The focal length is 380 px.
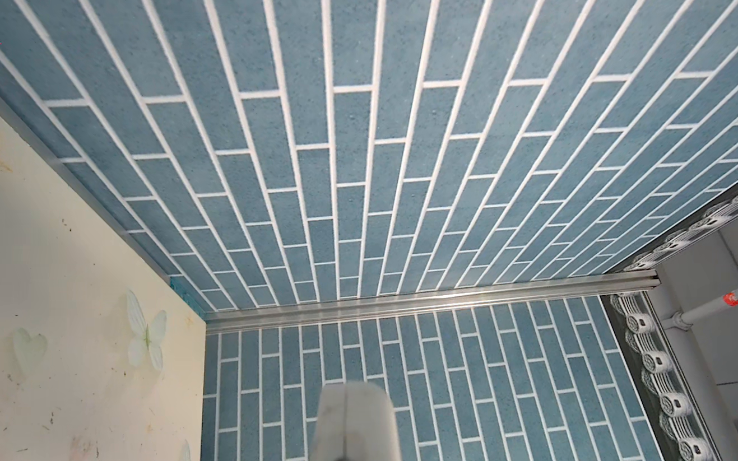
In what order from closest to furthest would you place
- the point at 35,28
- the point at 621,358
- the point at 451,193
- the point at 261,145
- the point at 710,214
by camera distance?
the point at 35,28
the point at 261,145
the point at 451,193
the point at 710,214
the point at 621,358

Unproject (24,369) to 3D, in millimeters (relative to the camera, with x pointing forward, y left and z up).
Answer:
(269, 265, -100)

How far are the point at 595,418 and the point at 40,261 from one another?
0.867 m

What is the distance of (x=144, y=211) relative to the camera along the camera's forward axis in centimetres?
45.9

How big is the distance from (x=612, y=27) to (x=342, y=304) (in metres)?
0.572

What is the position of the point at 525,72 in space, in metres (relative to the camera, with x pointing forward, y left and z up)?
(0.372, -0.141, 0.130)

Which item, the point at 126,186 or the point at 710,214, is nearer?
the point at 126,186

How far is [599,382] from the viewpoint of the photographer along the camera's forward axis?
72.7 cm

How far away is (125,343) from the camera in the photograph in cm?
41.2

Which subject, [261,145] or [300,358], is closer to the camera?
[261,145]

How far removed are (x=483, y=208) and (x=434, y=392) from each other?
14.10 inches

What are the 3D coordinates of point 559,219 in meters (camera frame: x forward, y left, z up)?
(0.596, -0.291, 0.010)

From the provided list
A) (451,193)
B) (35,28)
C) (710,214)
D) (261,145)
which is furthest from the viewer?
(710,214)

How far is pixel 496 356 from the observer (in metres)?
0.743

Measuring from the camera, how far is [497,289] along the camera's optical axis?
793 millimetres

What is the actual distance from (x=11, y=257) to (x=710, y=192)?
0.829 meters

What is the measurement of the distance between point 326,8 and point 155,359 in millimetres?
433

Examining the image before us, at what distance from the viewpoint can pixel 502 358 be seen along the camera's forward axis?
2.429ft

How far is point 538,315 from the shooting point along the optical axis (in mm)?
791

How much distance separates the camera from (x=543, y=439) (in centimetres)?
66.8

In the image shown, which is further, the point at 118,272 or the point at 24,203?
the point at 118,272

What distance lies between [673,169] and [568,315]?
366 millimetres

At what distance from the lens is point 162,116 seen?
0.358 metres
